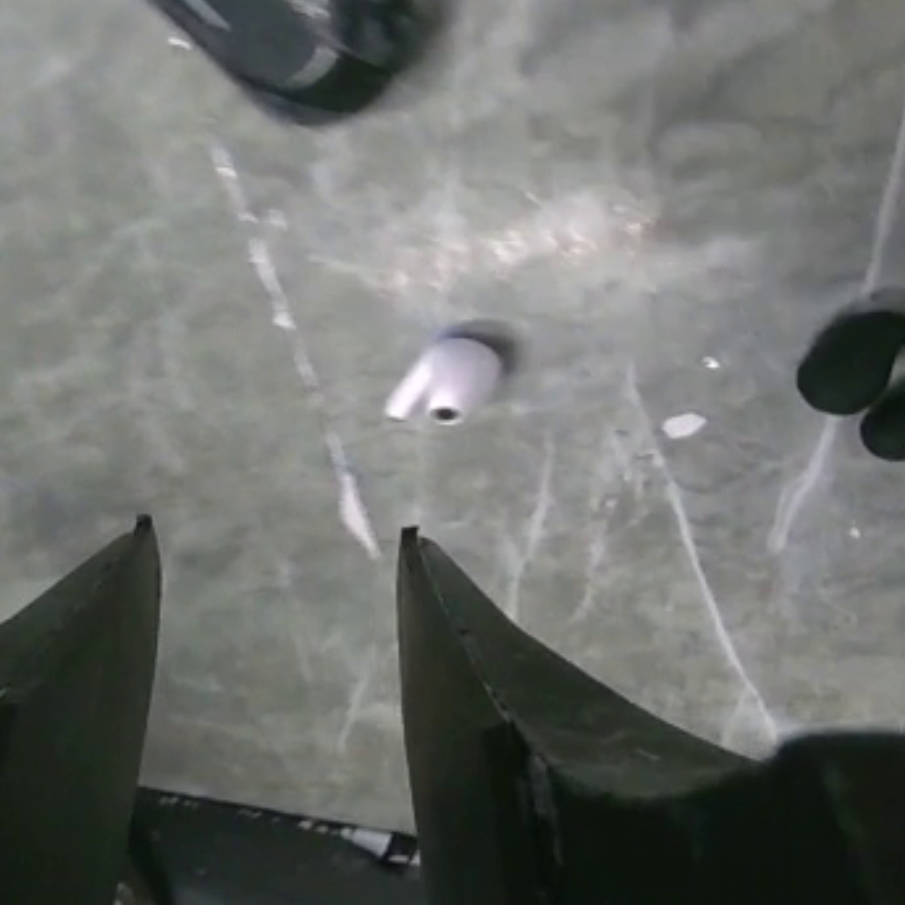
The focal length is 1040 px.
Measured against the claw, the glossy black earbud at (x=845, y=376) lies right.
The gap between the jaw tips and the white earbud at (x=455, y=376) is about 88 mm.
Counting only the direction the gripper points, the glossy black earbud at (x=845, y=376) is ahead of the jaw tips by 38 mm.
